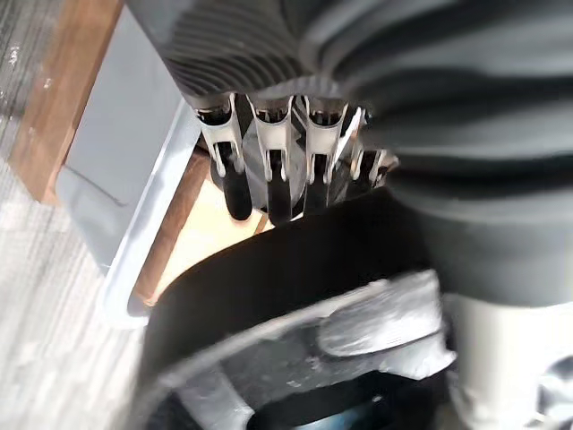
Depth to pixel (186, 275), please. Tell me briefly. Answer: 6.5 cm or so.
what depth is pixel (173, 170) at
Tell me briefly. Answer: 28.9 cm or so.
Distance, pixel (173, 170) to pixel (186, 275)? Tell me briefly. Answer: Best guess: 25.7 cm.
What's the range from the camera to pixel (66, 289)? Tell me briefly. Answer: Depth: 77.3 cm.
